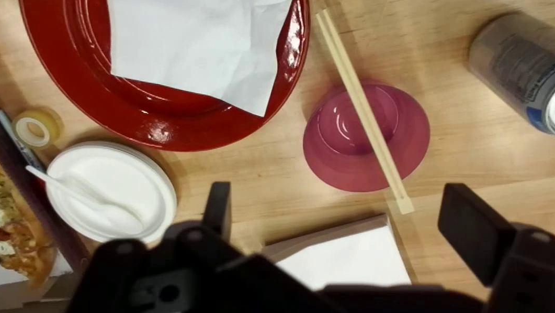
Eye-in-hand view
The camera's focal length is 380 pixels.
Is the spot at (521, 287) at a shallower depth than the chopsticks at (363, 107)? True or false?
true
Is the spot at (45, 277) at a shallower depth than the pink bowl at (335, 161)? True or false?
false
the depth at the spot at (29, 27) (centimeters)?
33.9 centimeters
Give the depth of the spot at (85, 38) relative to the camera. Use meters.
0.362 meters
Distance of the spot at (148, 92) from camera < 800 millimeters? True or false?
true
